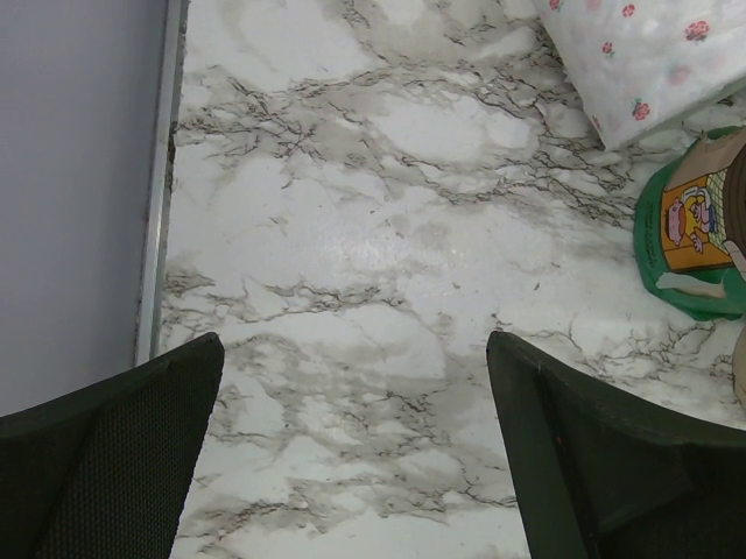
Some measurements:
How far is the green snack bag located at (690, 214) in front of your fingers, counting only the direction they point, in inches? Roughly is fine.
=> approx. 4 inches
With respect to the gripper, is the green snack bag located on the left or on the right?
=> right
